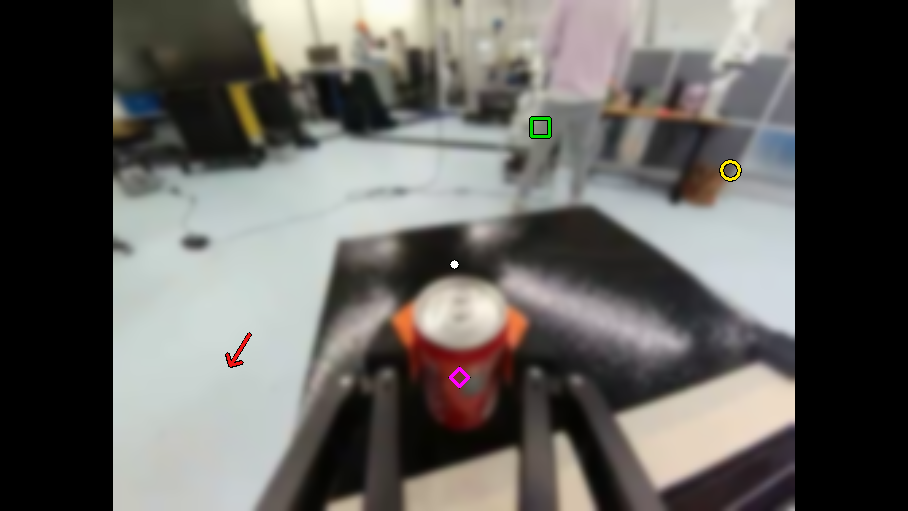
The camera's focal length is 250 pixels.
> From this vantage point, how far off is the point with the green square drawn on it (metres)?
From where the picture was taken, the point with the green square drawn on it is about 1.85 m away.
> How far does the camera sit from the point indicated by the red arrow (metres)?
The camera sees the point indicated by the red arrow at a depth of 1.08 m.
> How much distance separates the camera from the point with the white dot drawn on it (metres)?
The camera is separated from the point with the white dot drawn on it by 0.37 m.
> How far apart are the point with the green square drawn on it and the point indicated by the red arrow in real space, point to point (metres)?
The distance separating the point with the green square drawn on it and the point indicated by the red arrow is roughly 2.27 m.
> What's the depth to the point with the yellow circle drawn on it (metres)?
The distance between the lens and the point with the yellow circle drawn on it is 2.51 m.
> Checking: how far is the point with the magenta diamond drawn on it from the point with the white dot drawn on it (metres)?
The point with the magenta diamond drawn on it and the point with the white dot drawn on it are 0.24 m apart.
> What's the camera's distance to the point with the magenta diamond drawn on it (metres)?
The photo places the point with the magenta diamond drawn on it at a depth of 0.14 m.
